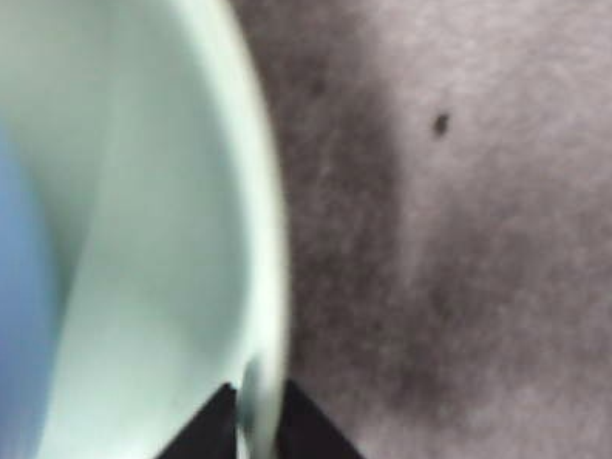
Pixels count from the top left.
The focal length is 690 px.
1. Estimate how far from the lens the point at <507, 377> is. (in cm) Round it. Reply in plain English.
12 cm from the camera.
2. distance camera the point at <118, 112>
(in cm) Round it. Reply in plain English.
14 cm, roughly.
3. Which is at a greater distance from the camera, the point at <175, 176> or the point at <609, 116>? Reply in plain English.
I'd go with the point at <175, 176>.
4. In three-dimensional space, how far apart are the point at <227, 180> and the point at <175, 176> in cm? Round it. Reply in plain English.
1 cm
